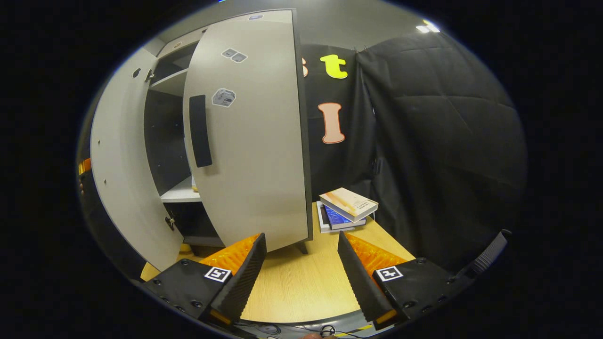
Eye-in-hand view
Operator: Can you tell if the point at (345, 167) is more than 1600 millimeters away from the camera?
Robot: No
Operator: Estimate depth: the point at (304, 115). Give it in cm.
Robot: Maybe 32.3 centimeters.
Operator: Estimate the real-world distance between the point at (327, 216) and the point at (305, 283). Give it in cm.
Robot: approx 38.2 centimeters
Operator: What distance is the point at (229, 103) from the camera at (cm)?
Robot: Its depth is about 24.7 centimeters.
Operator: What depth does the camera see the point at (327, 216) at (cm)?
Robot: Roughly 68.5 centimeters.
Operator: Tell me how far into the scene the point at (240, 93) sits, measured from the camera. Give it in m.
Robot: Estimated at 0.248 meters.
